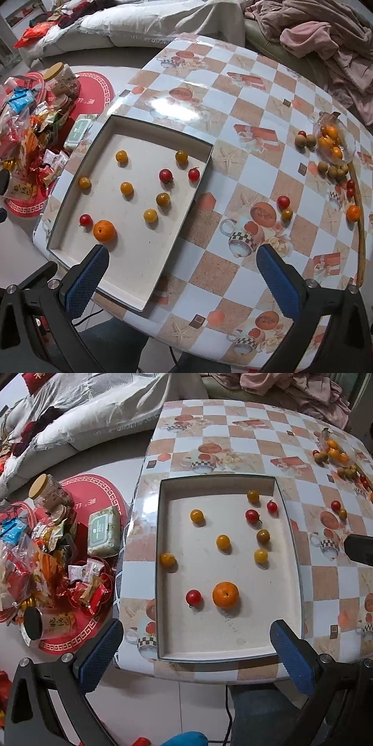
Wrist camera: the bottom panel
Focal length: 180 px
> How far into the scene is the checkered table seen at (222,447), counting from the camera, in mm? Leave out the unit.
341
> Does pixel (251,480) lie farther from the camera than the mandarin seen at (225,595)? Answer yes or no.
yes
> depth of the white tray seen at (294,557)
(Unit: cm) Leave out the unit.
23.3
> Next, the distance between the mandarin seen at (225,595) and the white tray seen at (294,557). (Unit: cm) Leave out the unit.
12.3
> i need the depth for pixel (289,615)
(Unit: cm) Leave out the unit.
23.5
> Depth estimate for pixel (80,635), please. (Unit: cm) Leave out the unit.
47.2
